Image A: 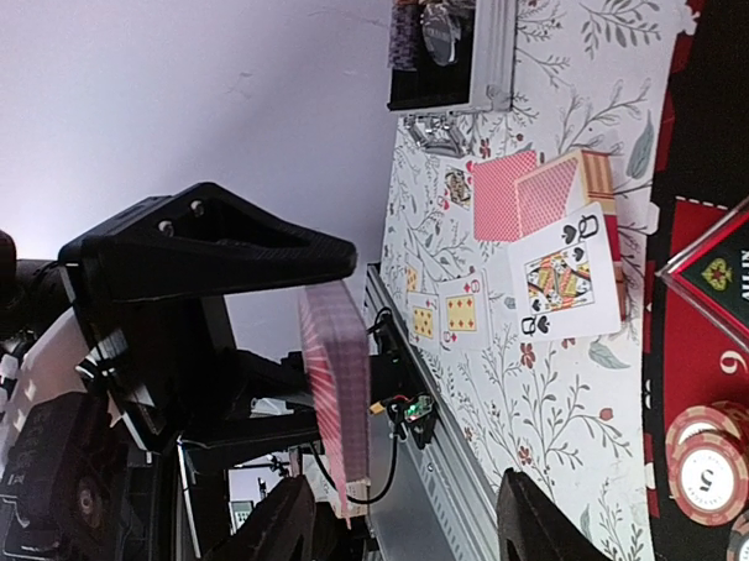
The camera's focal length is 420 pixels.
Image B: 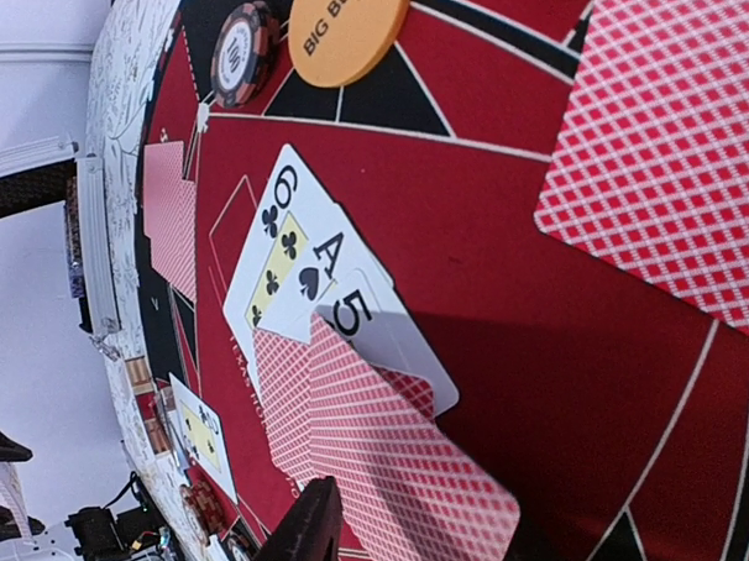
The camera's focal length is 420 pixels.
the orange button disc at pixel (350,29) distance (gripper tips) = 12 centimeters
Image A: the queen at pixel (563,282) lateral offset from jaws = 9 centimeters to the right
